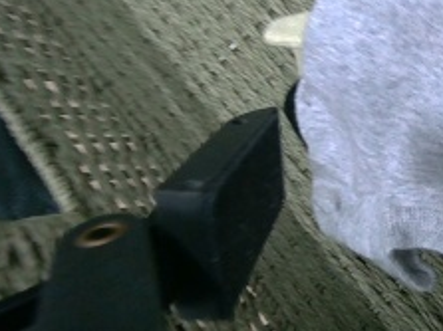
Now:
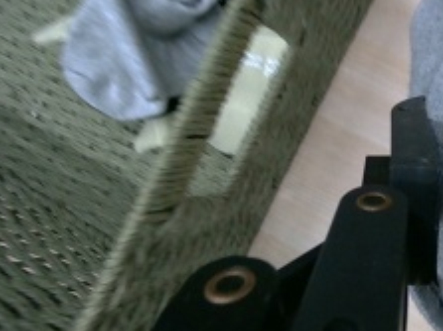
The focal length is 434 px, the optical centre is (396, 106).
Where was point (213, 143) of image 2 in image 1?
hidden
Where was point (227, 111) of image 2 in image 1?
out of view
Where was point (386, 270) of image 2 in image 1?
on the gripper
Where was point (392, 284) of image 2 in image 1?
on the gripper
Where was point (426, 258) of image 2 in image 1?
on the gripper
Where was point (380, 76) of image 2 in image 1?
out of view
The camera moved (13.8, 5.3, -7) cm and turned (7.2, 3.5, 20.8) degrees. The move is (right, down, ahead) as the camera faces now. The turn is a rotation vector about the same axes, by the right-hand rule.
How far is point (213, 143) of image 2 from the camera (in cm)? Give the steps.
In image 1: hidden, so can't triangulate
Depth ≈ 26.7 cm
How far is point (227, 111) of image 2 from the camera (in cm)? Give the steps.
In image 1: out of view, so can't triangulate
Depth ≈ 26.0 cm
